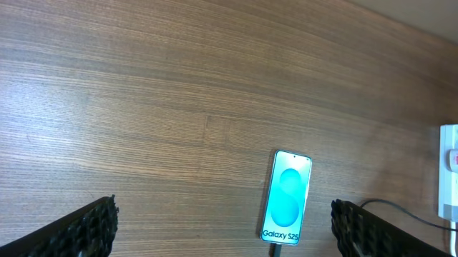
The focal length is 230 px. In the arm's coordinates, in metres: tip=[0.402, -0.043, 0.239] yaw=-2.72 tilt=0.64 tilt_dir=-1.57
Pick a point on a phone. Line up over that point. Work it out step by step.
Phone: pixel (291, 167)
Spot straight below the gripper: (176, 171)
Error right in the image ≈ 0.188 m
Error up in the image ≈ 0.007 m
Image right, in the arm's axes = (cos(yaw), sin(yaw)) = (cos(-2.72), sin(-2.72)) = (-0.912, -0.409)
Image up, in the arm's axes = (-sin(yaw), cos(yaw)) = (0.409, -0.912)
Move = error right × image right + error up × image up = 0.188 × (-0.912, -0.409) + 0.007 × (0.409, -0.912) = (-0.169, -0.083) m
New position = tip + move = (0.402, -0.043) + (-0.169, -0.083) = (0.233, -0.126) m
Length of the move = √((-0.169)² + (-0.083)²) = 0.188 m
Already lined up (within 0.02 m)? 0.188 ≥ 0.02, so no
